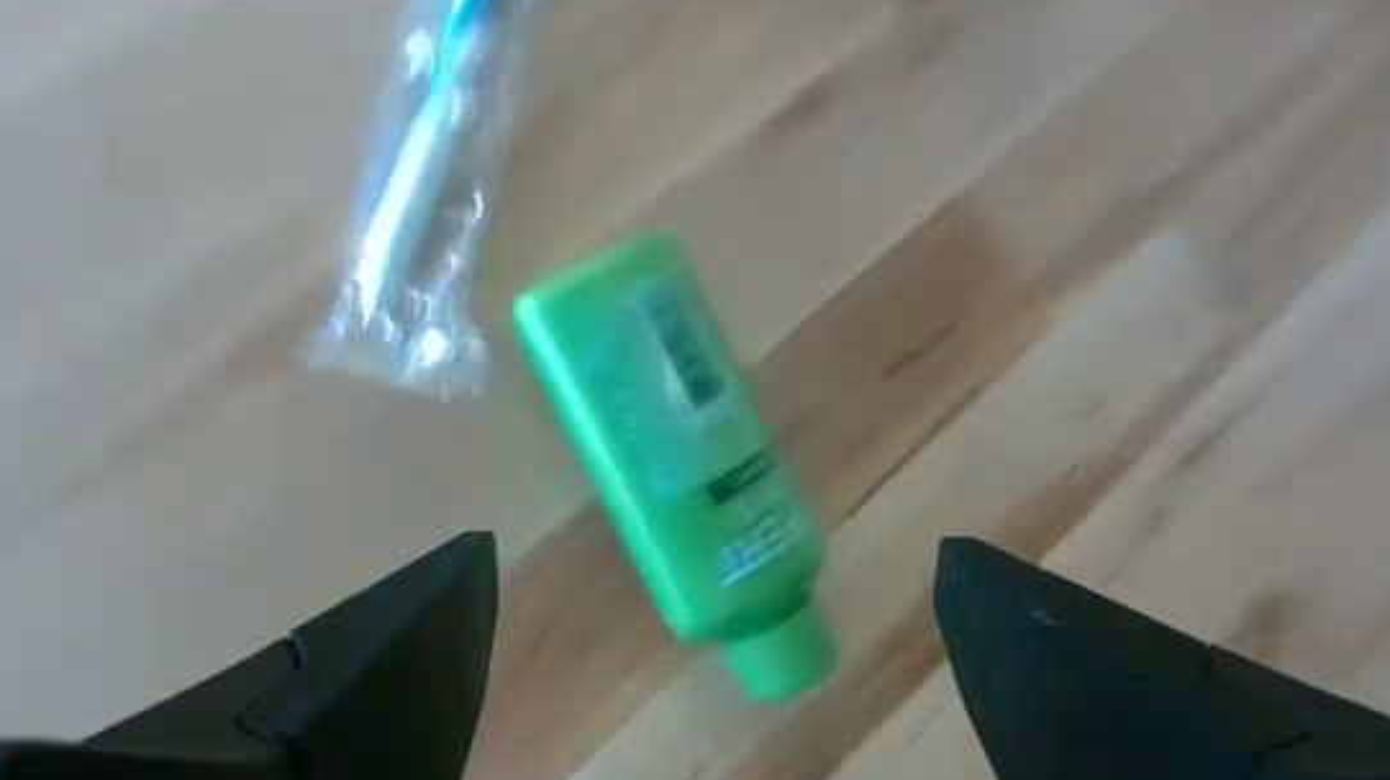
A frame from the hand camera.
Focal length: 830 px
Side to side, the width of the green bottle is about 3.8 cm.
Physically, the green bottle is about 10.2 cm in length.
The green bottle lies at roughly 16.7 cm from the camera.
